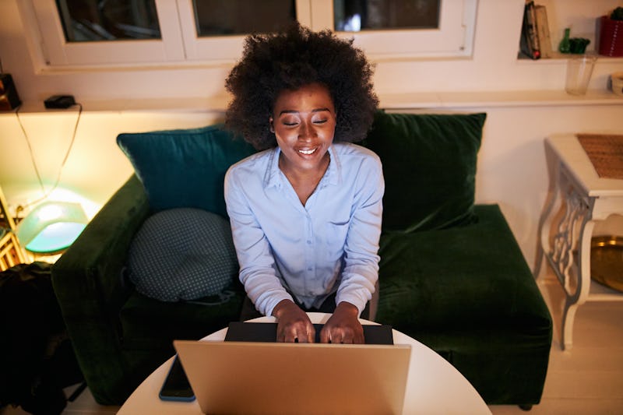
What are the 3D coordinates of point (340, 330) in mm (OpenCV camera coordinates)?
(66, 278, 1179)

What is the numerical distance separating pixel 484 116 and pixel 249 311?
113 centimetres

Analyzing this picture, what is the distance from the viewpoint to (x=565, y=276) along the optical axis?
203 cm

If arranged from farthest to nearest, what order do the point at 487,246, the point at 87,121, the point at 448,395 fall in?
1. the point at 87,121
2. the point at 487,246
3. the point at 448,395

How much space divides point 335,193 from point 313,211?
0.26 ft

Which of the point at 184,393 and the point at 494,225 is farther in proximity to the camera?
the point at 494,225

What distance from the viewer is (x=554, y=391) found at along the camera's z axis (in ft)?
5.94

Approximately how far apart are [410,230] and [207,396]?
4.06 feet

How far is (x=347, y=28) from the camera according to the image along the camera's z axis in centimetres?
215

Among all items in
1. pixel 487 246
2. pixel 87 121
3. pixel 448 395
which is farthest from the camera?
pixel 87 121

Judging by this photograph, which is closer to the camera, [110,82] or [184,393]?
[184,393]

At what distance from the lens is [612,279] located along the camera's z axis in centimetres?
212

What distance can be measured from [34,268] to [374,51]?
1561mm

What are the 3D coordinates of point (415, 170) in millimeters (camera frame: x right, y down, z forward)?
(375, -135, 1877)

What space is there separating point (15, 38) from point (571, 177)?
2232 mm

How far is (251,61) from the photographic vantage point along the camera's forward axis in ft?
4.65

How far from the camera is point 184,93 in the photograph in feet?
7.29

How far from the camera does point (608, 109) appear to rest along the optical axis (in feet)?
6.75

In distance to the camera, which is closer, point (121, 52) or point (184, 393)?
point (184, 393)

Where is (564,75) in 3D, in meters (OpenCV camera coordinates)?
(1.01, -0.53, 2.09)

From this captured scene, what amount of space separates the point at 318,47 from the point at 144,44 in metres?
1.12

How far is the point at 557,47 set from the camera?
2.16 m

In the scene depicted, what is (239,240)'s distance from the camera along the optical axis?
151 cm
